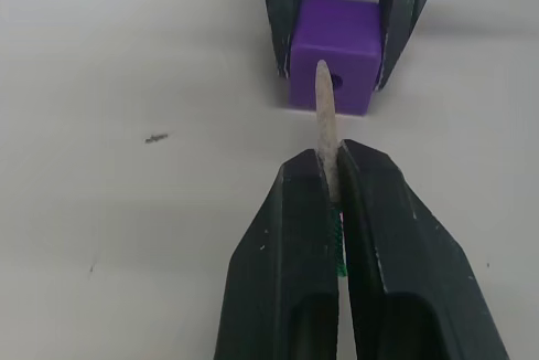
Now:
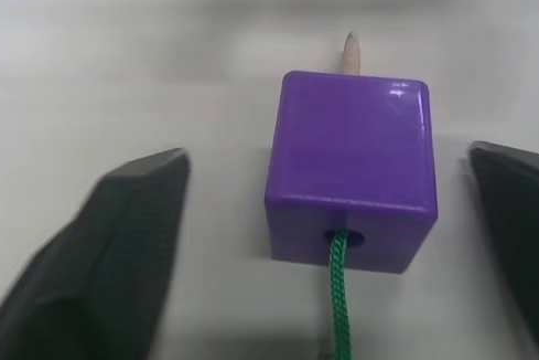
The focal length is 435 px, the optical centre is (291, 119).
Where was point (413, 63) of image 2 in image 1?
hidden
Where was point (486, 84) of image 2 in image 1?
[455, 29]
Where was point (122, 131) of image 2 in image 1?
[218, 38]
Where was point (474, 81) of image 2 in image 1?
[448, 26]
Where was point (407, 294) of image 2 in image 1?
[385, 130]
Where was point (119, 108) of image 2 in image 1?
[216, 25]
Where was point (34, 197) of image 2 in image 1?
[166, 67]
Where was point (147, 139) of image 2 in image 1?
[233, 43]
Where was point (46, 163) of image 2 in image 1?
[172, 51]
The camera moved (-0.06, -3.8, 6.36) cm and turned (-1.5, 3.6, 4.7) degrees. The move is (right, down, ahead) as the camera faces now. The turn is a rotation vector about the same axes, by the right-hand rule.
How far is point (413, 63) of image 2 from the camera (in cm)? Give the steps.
Match in image 1: hidden, so can't triangulate
Estimated depth ≈ 12.5 cm
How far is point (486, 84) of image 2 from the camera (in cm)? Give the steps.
Match in image 1: (455, 29)
Lens distortion: small
Corrected for the turn = (455, 29) rotated by (1.5, -3.6, -4.7) degrees = (417, 7)
Shift in y = 7 − 84 = -77 px
Pixels from centre = 7 − 119 = -112 px
Depth = (focal length × move down − pixels from centre × move ahead) / shift = (435 × (-3.8) − (-112) × 6.36) / (-77) = (-1653 − (-712.32)) / (-77) = -940.68 / (-77) = 12.2 cm
